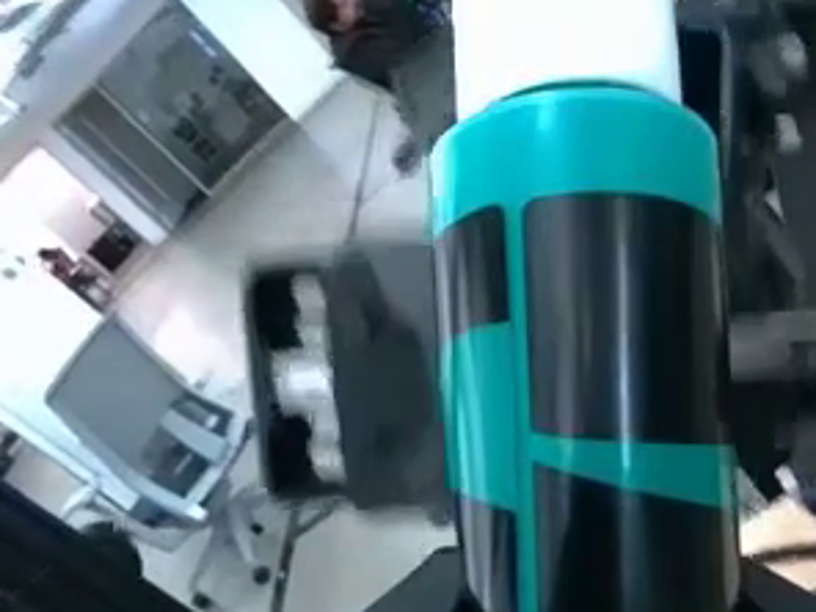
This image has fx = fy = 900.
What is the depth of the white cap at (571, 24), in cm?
10.3
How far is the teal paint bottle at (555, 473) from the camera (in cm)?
9.6
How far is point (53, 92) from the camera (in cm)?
479.3
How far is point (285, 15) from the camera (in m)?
4.996
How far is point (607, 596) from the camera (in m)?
0.087
